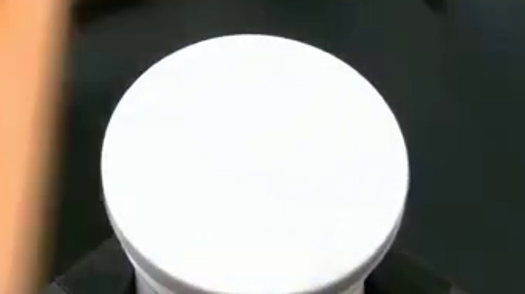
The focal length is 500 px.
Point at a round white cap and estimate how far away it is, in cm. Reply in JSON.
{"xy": [256, 167], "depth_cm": 6.9}
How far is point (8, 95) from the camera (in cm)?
27.3
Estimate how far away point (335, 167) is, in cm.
6.8
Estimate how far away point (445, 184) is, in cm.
32.6
